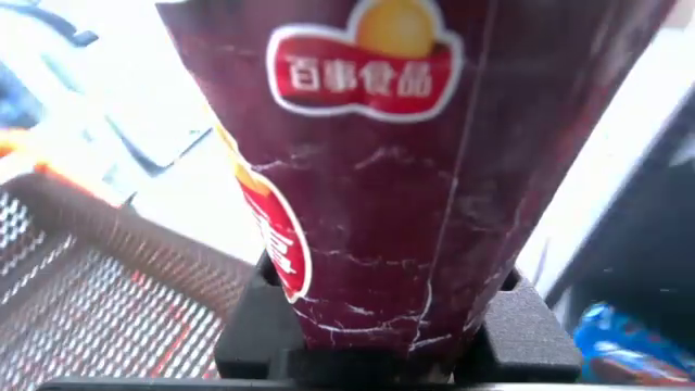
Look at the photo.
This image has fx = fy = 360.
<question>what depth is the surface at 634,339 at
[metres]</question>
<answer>0.451 m</answer>
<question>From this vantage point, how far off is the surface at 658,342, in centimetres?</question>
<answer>44.6 cm</answer>
